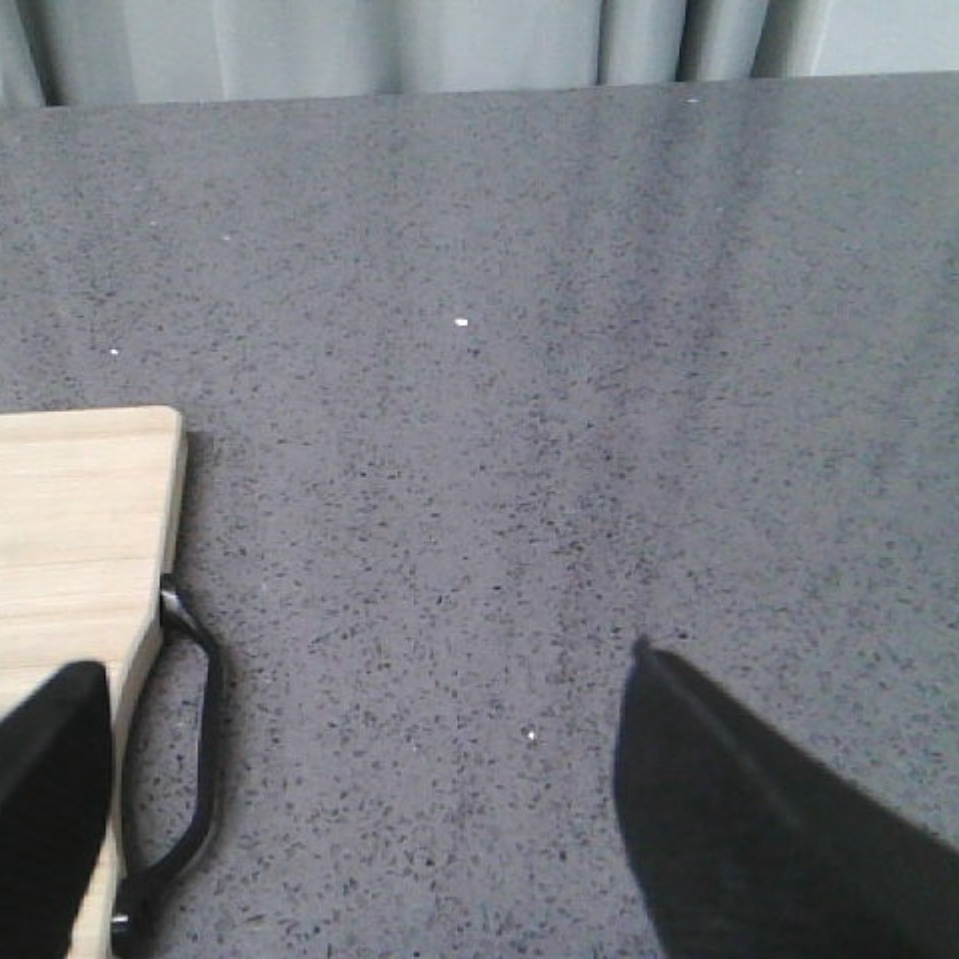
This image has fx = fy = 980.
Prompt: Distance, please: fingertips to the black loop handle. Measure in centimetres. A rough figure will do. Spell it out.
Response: Sixteen centimetres

